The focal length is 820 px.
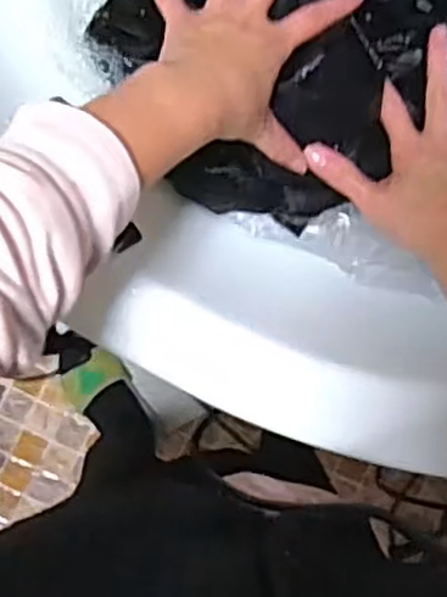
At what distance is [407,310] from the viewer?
1.957 ft

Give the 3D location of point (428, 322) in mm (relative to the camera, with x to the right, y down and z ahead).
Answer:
(149, 17, 593)

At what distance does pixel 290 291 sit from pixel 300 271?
0.02 m

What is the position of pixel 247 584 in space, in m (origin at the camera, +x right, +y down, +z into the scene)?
(0.010, 0.114, 0.337)

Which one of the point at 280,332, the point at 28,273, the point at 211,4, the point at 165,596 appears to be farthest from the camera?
the point at 280,332

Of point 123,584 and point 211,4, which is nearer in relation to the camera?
point 123,584

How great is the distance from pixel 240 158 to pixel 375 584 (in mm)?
312

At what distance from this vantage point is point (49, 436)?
1.43 meters

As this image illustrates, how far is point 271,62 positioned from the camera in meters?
0.49

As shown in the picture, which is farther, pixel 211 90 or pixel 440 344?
pixel 440 344

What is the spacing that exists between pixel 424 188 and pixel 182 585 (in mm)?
308

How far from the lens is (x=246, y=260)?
22.61 inches

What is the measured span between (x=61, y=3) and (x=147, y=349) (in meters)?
0.27

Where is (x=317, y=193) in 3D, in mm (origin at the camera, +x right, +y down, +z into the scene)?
(66, -74, 571)

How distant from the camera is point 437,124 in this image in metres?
0.56

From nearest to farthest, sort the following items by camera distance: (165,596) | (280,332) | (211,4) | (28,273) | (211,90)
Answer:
(165,596) < (28,273) < (211,90) < (211,4) < (280,332)

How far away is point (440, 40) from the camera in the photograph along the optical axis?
0.57 metres

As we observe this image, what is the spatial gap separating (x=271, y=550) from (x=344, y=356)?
0.695 feet

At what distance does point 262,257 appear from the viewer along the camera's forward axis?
0.58 metres

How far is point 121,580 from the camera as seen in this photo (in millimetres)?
320

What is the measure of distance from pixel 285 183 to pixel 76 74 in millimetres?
171

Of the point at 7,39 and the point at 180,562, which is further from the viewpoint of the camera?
the point at 7,39

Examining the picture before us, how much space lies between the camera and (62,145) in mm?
386
